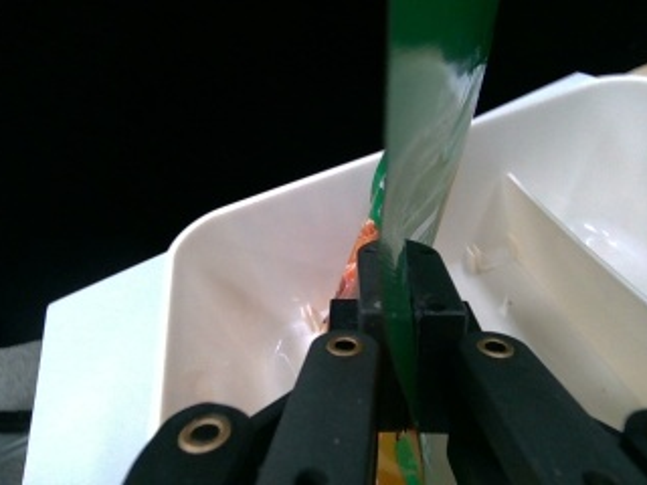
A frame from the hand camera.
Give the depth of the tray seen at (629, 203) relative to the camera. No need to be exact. 22 cm
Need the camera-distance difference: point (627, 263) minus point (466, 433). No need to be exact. 15 cm
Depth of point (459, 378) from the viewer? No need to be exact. 7 cm
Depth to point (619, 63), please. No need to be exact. 107 cm
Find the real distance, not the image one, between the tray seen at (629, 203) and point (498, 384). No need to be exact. 21 cm
